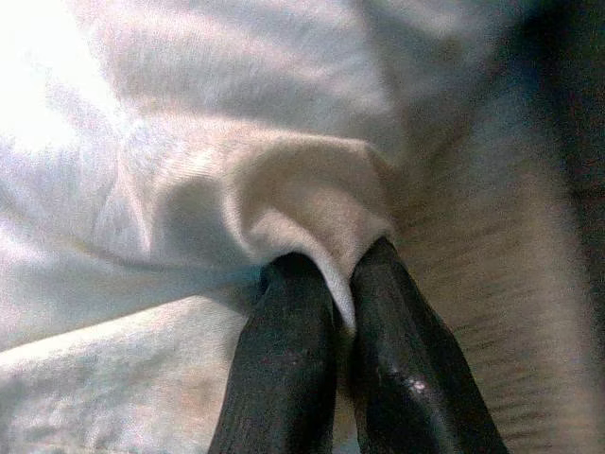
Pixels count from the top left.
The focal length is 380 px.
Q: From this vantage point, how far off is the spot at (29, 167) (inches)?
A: The spot at (29, 167) sits about 3.3 in away.
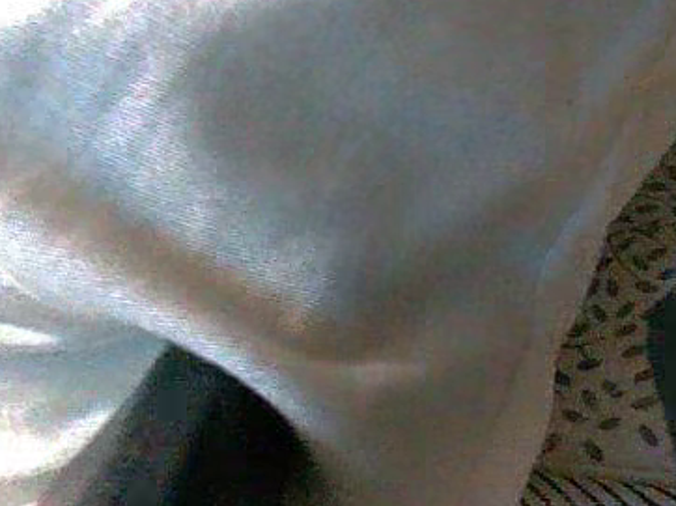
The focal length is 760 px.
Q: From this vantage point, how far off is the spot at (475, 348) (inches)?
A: The spot at (475, 348) sits about 3.5 in away.
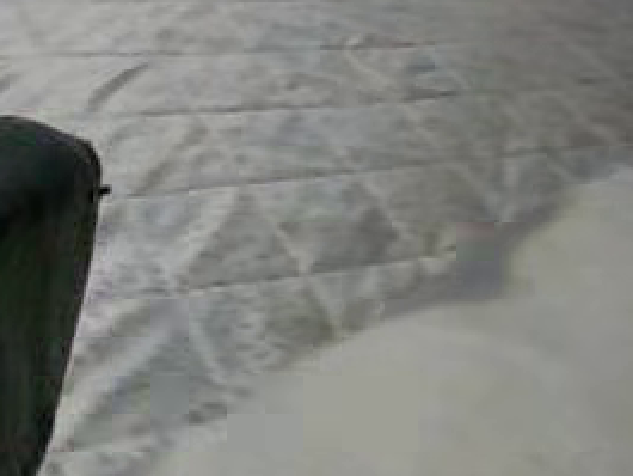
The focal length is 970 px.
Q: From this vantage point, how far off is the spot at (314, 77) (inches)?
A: The spot at (314, 77) sits about 34.0 in away.
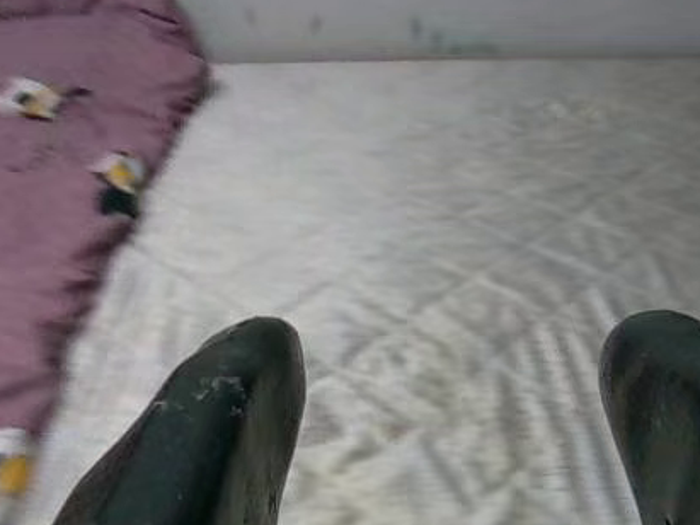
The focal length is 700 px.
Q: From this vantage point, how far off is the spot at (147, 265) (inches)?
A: The spot at (147, 265) sits about 29.9 in away.
